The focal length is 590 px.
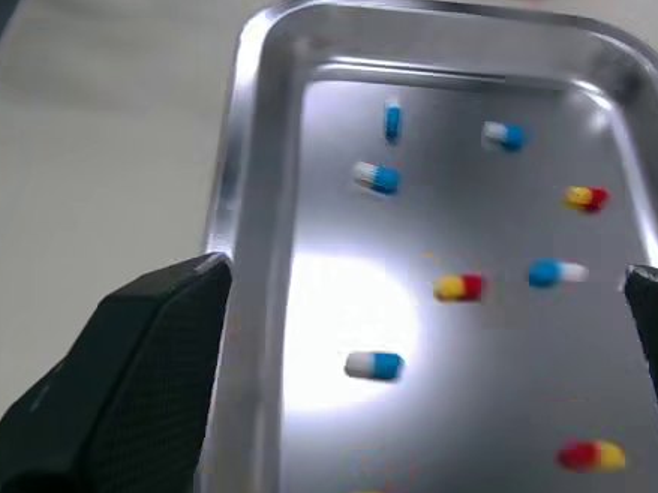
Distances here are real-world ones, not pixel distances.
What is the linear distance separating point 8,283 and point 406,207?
0.526 ft

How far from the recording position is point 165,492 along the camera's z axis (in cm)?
7.5

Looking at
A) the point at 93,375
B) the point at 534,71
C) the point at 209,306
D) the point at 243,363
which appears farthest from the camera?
the point at 534,71

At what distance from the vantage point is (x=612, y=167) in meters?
0.282

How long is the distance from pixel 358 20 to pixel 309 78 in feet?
0.120

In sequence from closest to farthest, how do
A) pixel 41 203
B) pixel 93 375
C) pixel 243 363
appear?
1. pixel 93 375
2. pixel 243 363
3. pixel 41 203

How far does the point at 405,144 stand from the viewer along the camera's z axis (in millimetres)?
279

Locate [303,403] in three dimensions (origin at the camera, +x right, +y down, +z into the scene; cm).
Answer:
(-0.9, 5.7, 21.3)

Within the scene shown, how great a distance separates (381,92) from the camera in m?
0.293

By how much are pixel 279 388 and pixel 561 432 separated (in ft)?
0.350

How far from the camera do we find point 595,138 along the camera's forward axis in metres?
0.290

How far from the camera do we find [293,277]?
236 mm

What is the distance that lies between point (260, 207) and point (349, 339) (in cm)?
6.3

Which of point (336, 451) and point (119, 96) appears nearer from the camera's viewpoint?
point (336, 451)

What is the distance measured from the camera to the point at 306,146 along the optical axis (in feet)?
0.890

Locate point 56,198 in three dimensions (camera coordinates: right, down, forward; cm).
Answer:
(-11.0, -2.0, 24.8)

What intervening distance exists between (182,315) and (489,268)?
18.9 cm

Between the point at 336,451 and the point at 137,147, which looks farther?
the point at 137,147

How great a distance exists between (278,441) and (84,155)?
14.8 centimetres

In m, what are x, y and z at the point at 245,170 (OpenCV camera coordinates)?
(-0.033, -0.030, 0.235)

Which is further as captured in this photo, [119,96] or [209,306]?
[119,96]

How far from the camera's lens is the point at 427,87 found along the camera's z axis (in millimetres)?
296

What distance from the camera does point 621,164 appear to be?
0.926 ft
